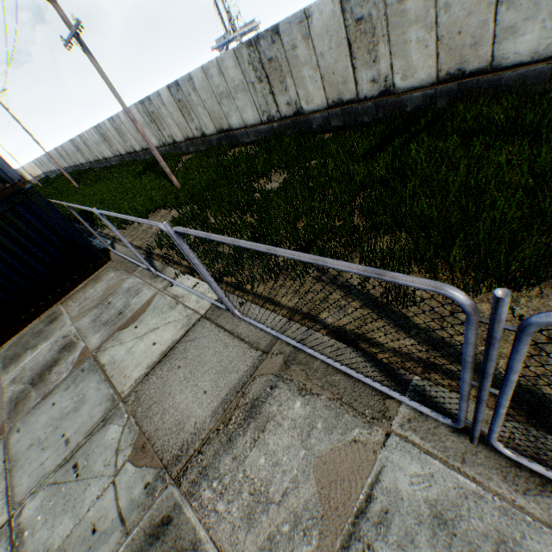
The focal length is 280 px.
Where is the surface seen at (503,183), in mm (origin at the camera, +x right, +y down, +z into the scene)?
(3802, -1551, 4617)

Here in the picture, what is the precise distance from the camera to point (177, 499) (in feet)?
11.1

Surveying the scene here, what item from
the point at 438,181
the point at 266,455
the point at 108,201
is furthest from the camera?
the point at 108,201

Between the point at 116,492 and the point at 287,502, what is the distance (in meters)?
2.48

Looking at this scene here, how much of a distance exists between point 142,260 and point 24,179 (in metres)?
6.48

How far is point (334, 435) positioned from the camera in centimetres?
321

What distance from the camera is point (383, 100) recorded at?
8938mm

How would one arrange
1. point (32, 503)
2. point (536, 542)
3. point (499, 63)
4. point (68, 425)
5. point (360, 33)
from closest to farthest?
point (536, 542), point (32, 503), point (68, 425), point (499, 63), point (360, 33)

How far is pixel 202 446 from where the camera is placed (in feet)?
12.2

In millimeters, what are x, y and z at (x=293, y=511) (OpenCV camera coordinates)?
(183, 2439, 2854)

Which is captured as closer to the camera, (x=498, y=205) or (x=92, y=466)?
(x=92, y=466)

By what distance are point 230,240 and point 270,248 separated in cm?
59

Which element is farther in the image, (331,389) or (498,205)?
(498,205)

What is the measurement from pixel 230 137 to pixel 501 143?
41.6 ft

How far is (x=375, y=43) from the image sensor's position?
8.04 m

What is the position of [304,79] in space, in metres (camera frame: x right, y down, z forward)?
(1.03, -7.19, 10.11)

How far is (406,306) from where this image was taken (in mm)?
1867

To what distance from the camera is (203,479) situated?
135 inches

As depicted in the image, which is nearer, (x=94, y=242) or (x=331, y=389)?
(x=331, y=389)

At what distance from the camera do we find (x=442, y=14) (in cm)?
680

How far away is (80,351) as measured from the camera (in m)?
6.50

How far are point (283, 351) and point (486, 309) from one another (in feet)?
9.46

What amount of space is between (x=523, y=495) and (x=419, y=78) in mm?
9663
